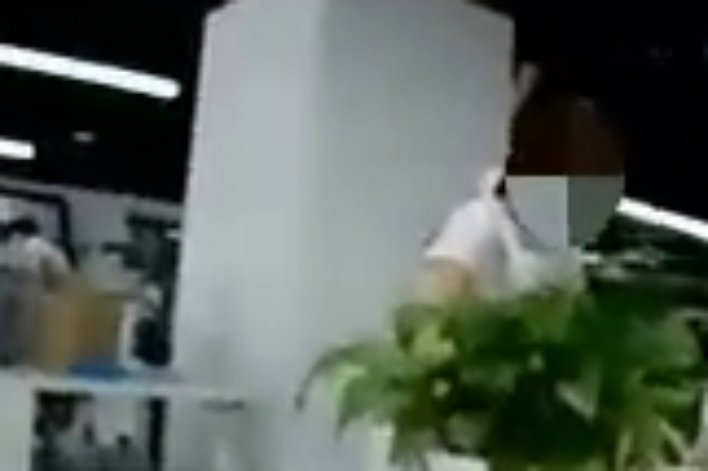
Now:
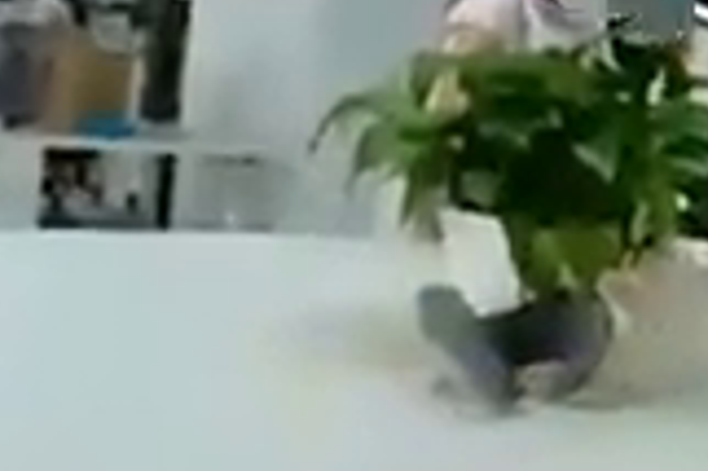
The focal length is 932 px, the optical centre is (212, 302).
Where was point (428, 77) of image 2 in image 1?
[412, 327]
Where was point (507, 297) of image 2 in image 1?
out of view
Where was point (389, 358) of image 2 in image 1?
out of view
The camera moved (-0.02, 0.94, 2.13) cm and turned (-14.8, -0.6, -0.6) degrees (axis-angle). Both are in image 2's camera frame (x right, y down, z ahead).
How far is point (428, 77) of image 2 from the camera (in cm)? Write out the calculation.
Match in image 1: (412, 327)
Lens distortion: too large to triangulate
Estimated depth ≈ 84.1 cm
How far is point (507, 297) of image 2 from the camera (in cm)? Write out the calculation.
Match in image 1: out of view, so can't triangulate
Estimated depth ≈ 79.1 cm
